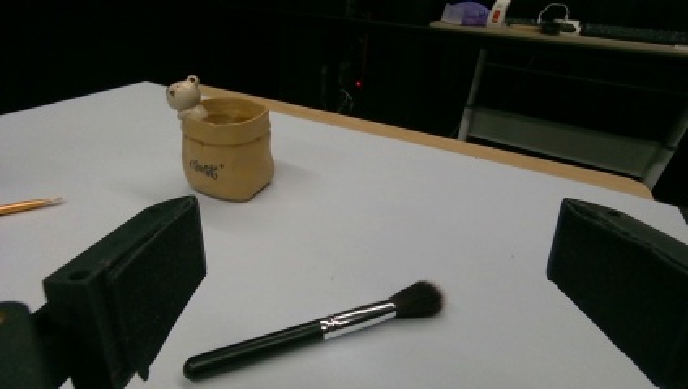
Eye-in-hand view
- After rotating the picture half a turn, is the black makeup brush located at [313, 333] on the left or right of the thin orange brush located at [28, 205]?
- Left.
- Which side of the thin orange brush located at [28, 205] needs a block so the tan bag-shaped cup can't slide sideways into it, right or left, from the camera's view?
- Right.
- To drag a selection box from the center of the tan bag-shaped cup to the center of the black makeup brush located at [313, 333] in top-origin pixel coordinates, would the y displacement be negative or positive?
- Positive.
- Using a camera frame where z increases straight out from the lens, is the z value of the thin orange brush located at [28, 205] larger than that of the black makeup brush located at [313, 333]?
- Yes.
